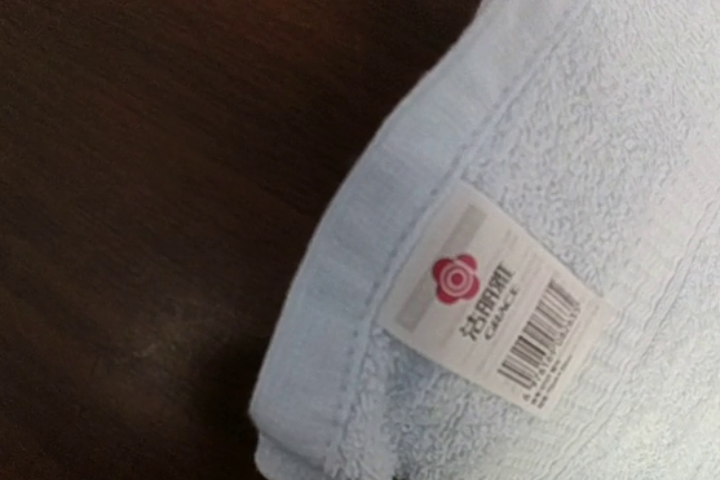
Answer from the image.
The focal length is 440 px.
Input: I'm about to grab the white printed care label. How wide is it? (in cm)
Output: 3.0 cm
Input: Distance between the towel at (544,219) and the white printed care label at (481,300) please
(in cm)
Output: 2.1 cm
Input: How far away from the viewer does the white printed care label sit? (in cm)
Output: 7.9 cm
